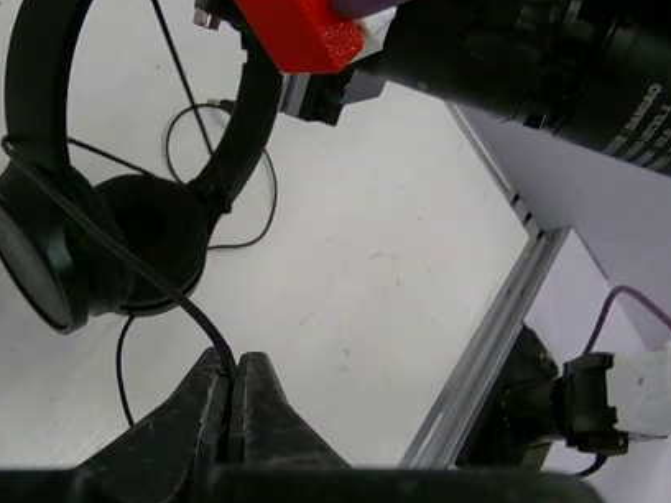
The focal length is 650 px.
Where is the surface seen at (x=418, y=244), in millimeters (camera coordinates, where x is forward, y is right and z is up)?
(666, 82, 6)

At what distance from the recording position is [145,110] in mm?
486

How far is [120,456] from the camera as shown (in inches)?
3.18

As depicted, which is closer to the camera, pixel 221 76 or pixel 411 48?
pixel 411 48

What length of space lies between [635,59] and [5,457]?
1.204 ft

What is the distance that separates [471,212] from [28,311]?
0.50m

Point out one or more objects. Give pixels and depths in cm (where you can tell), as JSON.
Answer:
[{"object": "red block", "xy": [303, 10], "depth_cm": 10.9}, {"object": "thin black cord", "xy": [196, 318]}]

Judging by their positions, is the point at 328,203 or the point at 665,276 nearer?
the point at 328,203

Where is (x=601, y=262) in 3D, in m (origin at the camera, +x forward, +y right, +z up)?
(0.886, 0.344, -0.016)

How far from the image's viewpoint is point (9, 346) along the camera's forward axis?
1.227 feet

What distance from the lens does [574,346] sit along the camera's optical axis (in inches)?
31.82

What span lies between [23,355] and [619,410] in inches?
18.53

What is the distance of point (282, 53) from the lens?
118mm

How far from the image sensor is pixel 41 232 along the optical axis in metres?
0.23

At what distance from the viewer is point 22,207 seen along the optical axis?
231 millimetres

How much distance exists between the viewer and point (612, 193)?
0.82m

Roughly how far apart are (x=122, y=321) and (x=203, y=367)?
0.33m

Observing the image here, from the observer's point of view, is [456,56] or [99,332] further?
[99,332]
